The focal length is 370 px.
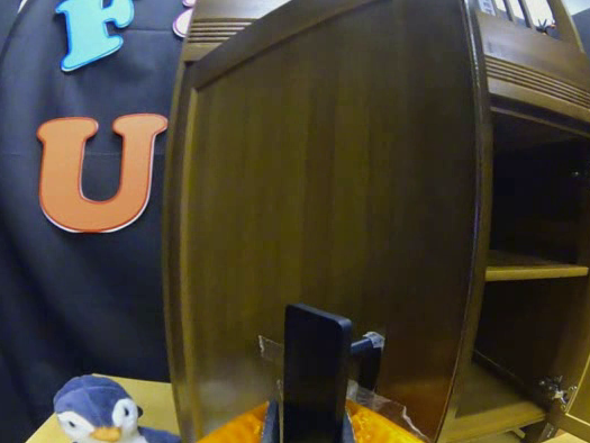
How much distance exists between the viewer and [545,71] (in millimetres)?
341

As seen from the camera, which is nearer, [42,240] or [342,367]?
[342,367]

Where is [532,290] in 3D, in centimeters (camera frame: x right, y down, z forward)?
(38.9, 12.3, 48.9)

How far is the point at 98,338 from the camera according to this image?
696mm

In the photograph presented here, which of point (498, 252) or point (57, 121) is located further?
point (57, 121)

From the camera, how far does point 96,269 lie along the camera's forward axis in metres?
0.693

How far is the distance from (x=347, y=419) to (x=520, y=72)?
1.463ft

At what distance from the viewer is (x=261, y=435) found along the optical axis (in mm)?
102

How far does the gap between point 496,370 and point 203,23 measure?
29.39 inches

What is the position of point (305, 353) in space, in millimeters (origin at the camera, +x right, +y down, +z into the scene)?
(3, 51, 114)

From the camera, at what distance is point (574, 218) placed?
1.322 feet

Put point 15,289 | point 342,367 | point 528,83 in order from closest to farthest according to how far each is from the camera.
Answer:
point 342,367 → point 528,83 → point 15,289

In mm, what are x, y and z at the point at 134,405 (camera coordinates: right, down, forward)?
(-191, 238, 337)

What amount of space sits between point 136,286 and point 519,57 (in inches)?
32.11

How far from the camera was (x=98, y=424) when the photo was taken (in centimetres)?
27.7

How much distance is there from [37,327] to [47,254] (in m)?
0.211

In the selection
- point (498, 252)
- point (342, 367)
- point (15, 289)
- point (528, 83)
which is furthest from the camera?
point (15, 289)

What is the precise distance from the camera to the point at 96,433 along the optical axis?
0.274 meters

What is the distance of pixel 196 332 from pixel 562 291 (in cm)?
49.8

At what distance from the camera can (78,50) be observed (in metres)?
0.668

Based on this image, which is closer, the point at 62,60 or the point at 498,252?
the point at 498,252

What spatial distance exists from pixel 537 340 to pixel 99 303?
33.83 inches

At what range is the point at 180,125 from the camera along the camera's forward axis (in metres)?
0.310
